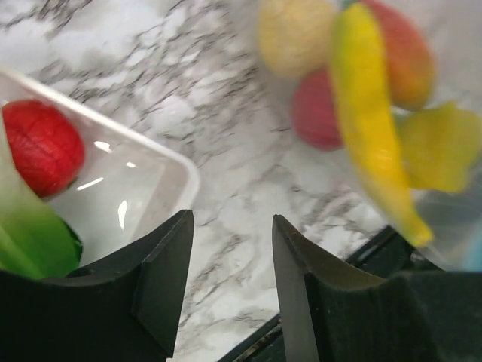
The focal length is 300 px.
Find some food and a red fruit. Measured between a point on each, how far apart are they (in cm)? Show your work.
Food: pixel (357, 64), depth ≈ 17.8 cm
Red fruit: pixel (46, 143), depth ≈ 19.3 cm
Offset in the image plane ≈ 20.5 cm
Depth offset = 19.3 - 17.8 = 1.5 cm
Total distance = sqrt(offset in the image plane^2 + depth offset^2) = sqrt(20.5^2 + 1.5^2) = 20.6 cm
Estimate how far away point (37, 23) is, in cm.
23.3
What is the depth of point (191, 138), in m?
0.291
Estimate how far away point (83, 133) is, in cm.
25.3
